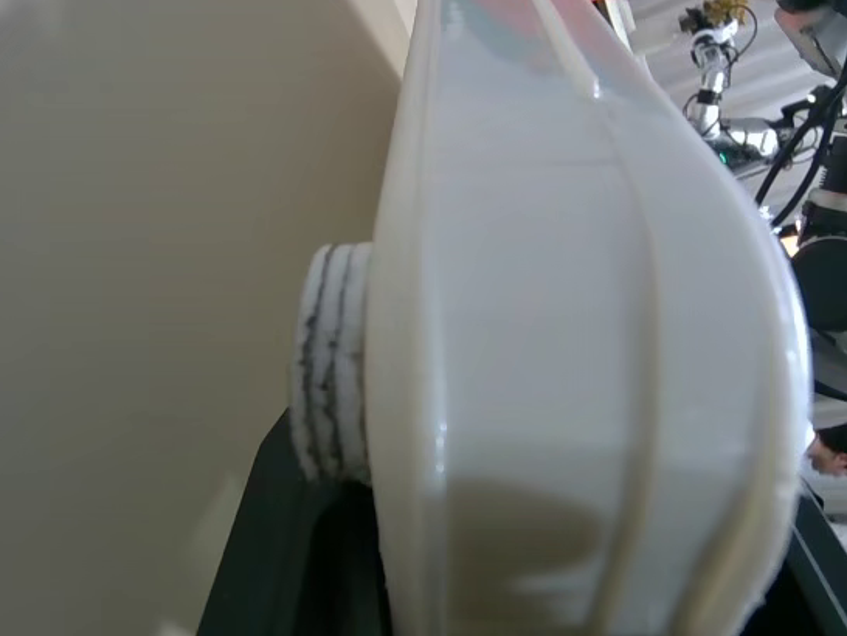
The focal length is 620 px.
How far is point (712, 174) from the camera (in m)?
0.069
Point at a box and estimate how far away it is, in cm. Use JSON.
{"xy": [570, 362], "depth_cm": 5.8}
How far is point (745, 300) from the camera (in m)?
0.062
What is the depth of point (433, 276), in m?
0.061
